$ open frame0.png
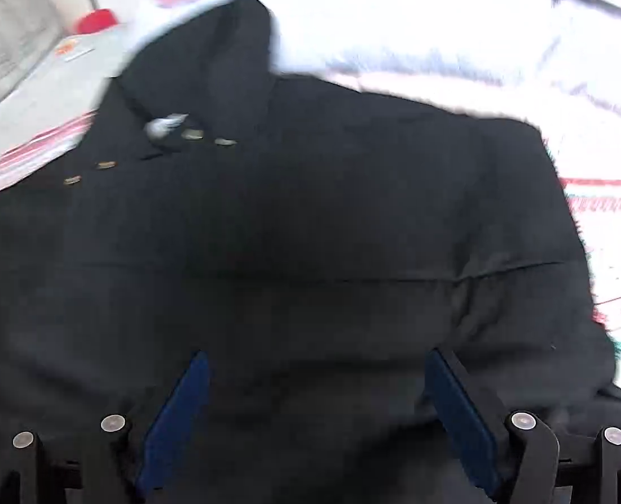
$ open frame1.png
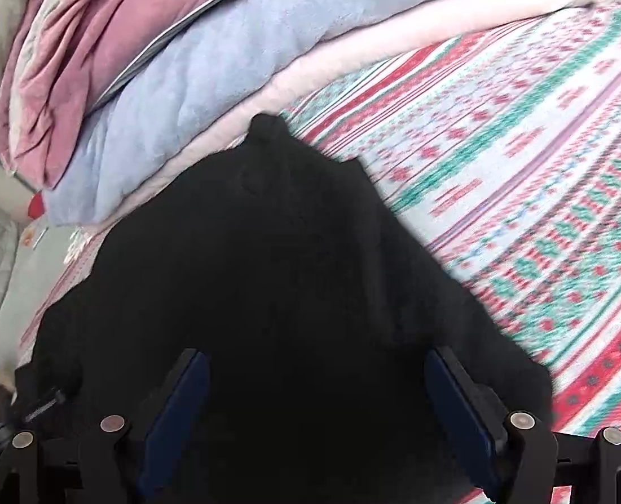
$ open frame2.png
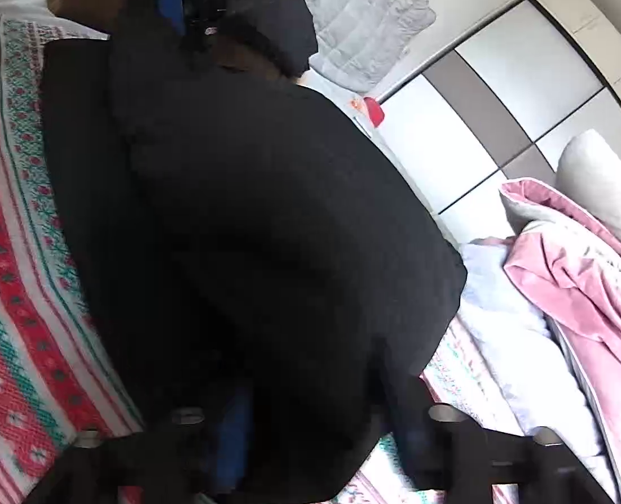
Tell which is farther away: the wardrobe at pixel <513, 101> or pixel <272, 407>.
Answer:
wardrobe at pixel <513, 101>
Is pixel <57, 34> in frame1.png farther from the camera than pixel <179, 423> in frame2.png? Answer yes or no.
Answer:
yes
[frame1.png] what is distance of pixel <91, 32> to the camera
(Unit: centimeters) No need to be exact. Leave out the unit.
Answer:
28
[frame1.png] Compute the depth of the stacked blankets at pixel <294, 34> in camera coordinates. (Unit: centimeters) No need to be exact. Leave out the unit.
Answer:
31
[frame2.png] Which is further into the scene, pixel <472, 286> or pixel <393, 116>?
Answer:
pixel <393, 116>
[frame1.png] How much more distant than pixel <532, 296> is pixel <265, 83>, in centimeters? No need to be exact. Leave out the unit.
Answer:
21
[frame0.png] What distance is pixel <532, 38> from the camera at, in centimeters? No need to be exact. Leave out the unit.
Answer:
23
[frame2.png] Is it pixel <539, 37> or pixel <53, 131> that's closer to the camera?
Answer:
pixel <53, 131>
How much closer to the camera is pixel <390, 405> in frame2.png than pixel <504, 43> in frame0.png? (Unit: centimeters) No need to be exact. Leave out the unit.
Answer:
15
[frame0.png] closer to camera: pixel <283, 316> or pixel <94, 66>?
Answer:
pixel <283, 316>
